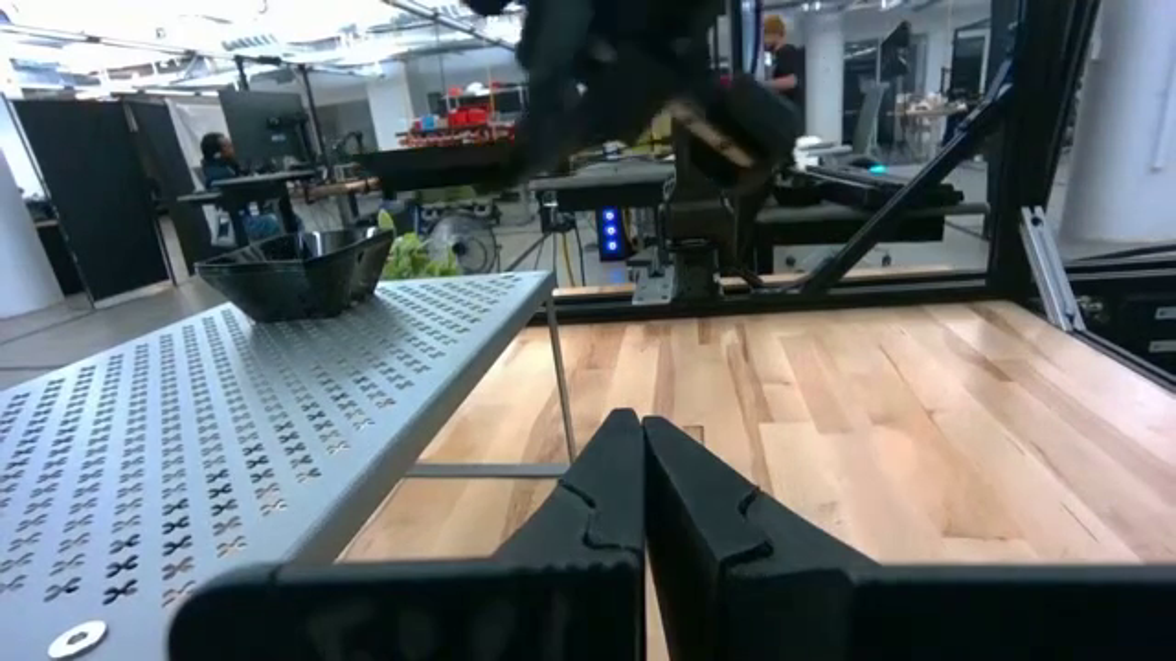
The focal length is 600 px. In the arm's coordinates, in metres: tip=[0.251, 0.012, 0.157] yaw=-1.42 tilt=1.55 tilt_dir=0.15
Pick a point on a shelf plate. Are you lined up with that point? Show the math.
Shelf plate: at (291, 395)
Spot straight below the gripper: below the image
Gap right in the image ~ -0.131 m
Gap up in the image ~ 0.110 m
Image right, in the arm's axes = (cos(yaw), sin(yaw)) = (cos(-1.42), sin(-1.42)) = (0.150, -0.989)
Image up, in the arm's axes = (-sin(yaw), cos(yaw)) = (0.989, 0.150)
Move = gap right * image right + gap up * image up = -0.131 * (0.150, -0.989) + 0.110 * (0.989, 0.150) = (0.089, 0.146) m
New position = tip + move = (0.251, 0.012) + (0.089, 0.146) = (0.340, 0.158) m
Length of the move = sqrt(0.089**2 + 0.146**2) = 0.171 m
Lined up (within 0.02 m)? 0.171 >= 0.02, so no
